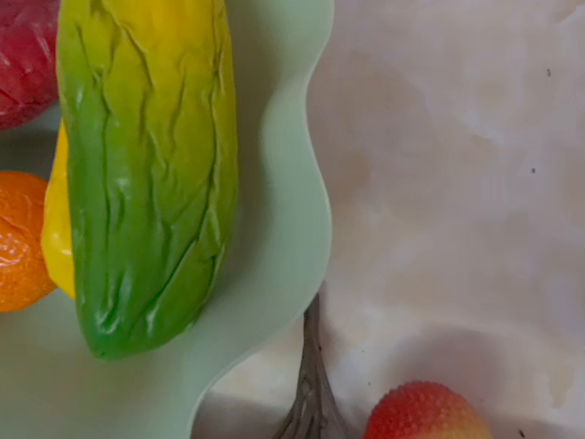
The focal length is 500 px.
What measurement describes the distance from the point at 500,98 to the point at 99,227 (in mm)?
143

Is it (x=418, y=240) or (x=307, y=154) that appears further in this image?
(x=418, y=240)

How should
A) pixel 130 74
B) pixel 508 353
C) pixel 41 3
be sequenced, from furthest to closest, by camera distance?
pixel 41 3, pixel 508 353, pixel 130 74

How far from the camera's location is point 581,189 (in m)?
0.172

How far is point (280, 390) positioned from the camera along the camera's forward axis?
196 mm

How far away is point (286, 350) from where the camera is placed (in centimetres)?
19.7

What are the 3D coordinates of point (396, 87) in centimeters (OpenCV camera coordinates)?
(4.1, -4.8, 19.2)

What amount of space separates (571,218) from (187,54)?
5.47 inches

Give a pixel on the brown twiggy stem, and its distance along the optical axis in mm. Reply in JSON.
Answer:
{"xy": [310, 367], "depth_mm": 192}

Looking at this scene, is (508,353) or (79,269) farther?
(508,353)

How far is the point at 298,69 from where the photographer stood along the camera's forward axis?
143mm

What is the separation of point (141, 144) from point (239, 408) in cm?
11.1

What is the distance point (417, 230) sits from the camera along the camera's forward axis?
0.186 meters

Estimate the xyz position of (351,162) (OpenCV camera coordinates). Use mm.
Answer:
(24, -21, 195)

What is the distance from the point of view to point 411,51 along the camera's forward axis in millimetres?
191

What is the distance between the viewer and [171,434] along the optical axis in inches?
5.77

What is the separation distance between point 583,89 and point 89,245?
171mm

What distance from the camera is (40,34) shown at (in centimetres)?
19.1
